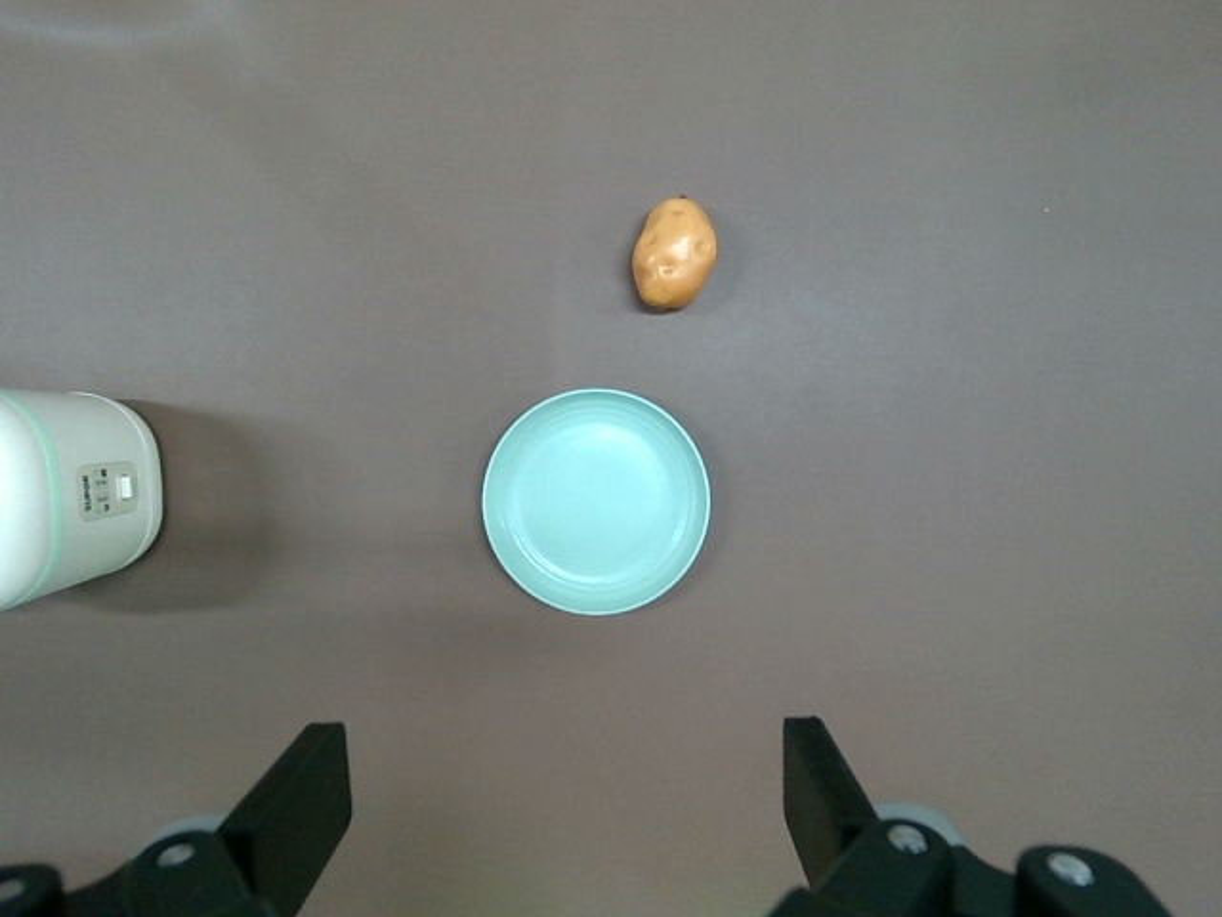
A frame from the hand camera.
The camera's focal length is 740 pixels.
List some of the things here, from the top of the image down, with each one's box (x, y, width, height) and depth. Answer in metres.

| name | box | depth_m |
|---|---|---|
| brown potato | [632, 197, 86, 112] | 0.598 |
| turquoise plate | [483, 390, 227, 225] | 0.655 |

